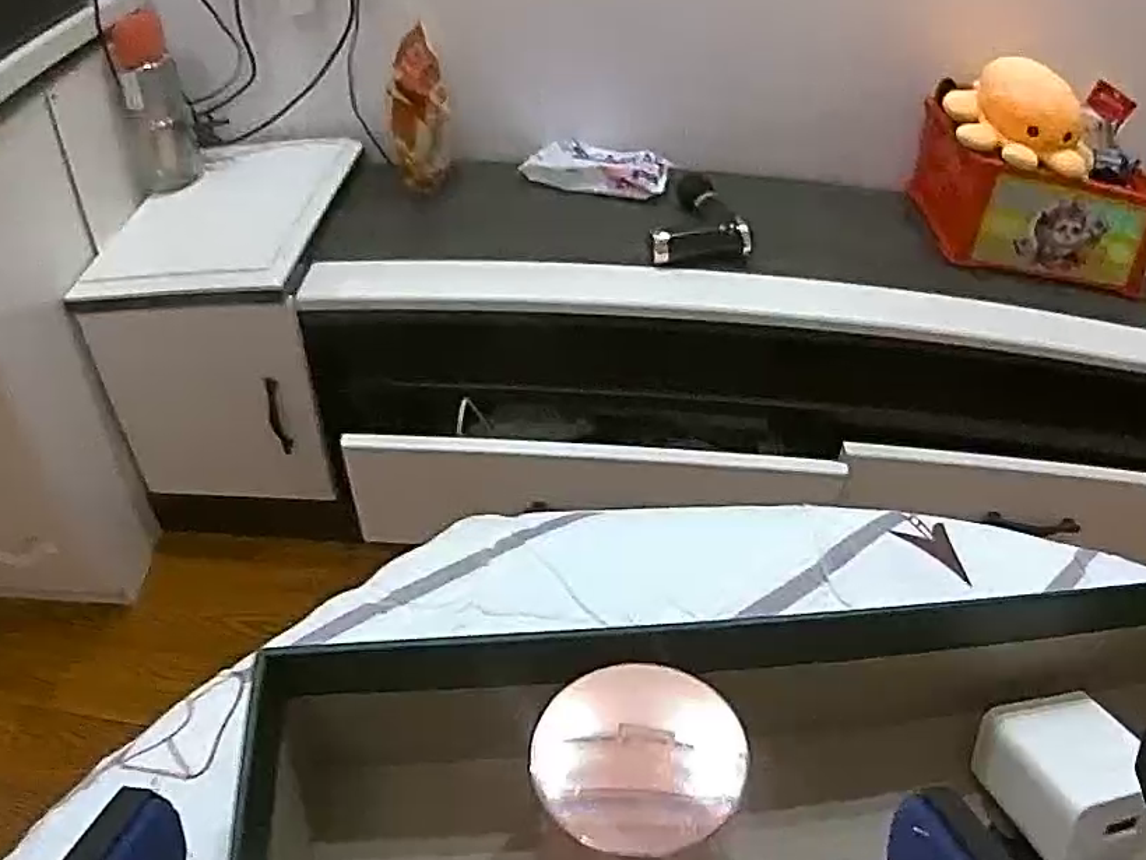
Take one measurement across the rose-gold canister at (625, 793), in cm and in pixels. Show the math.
Real size: about 4.1 cm
Endpoints: (535, 793), (741, 793)
Size in pixels = 741 - 535 = 206 px
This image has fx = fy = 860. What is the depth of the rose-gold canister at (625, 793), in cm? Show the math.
Distance from the camera = focal length * real size / size in pixels = 860 * 4.1 / 206 = 17.1 cm
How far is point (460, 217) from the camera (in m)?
1.023
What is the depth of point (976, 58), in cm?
94.1
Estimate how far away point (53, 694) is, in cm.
104.3
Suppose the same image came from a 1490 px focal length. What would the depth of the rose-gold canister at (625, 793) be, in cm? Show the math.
Distance from the camera = focal length * real size / size in pixels = 1490 * 4.1 / 206 = 29.7 cm
